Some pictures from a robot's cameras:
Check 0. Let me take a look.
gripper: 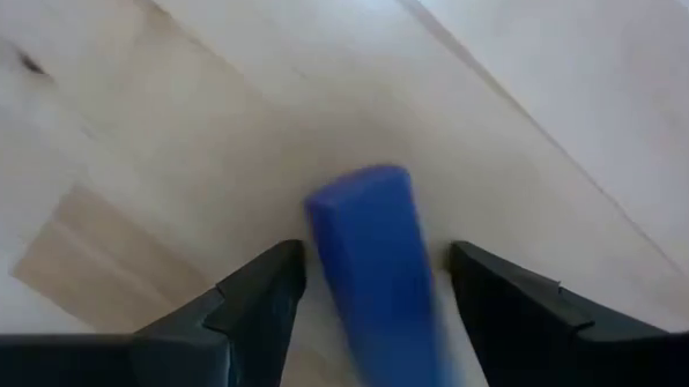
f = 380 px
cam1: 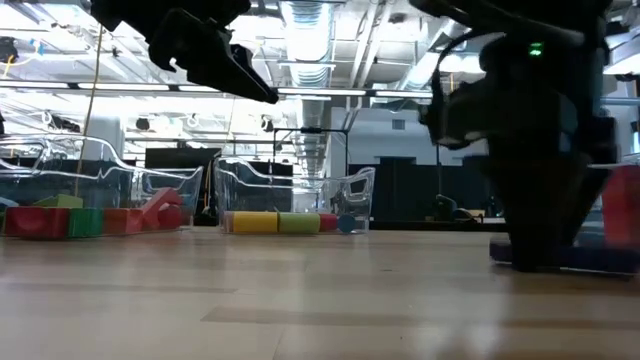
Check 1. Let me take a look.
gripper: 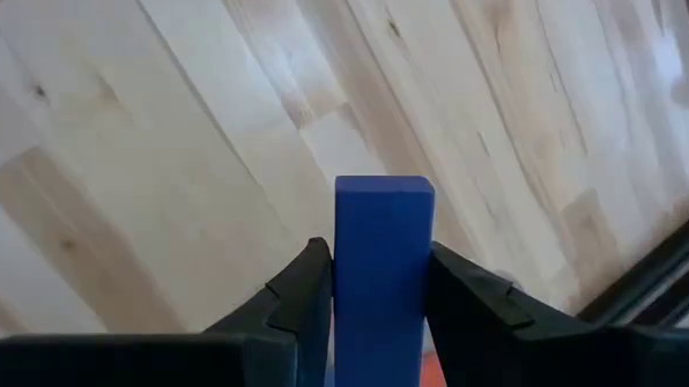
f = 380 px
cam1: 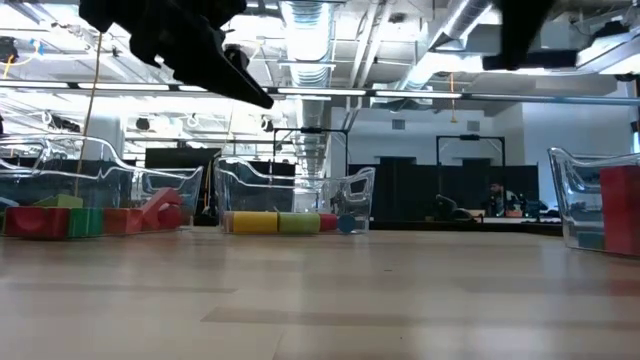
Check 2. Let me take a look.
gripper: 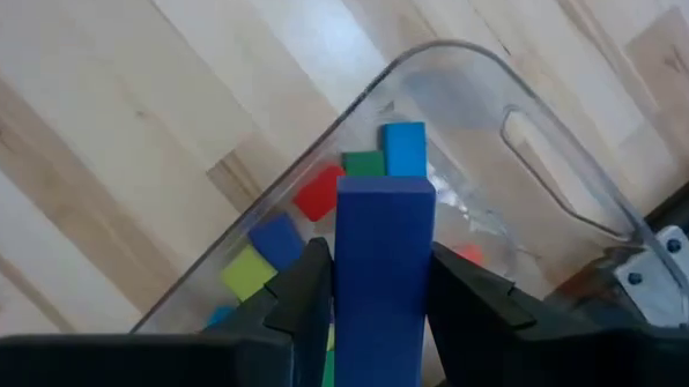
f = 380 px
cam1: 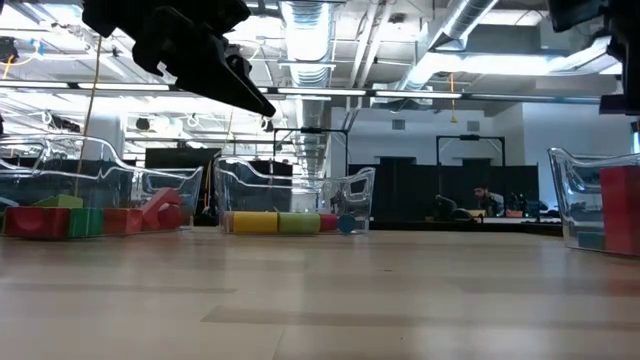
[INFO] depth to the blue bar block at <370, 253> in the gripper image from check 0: 10 cm.
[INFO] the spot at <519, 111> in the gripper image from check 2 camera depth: 25 cm.
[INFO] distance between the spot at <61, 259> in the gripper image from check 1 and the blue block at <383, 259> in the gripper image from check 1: 23 cm.
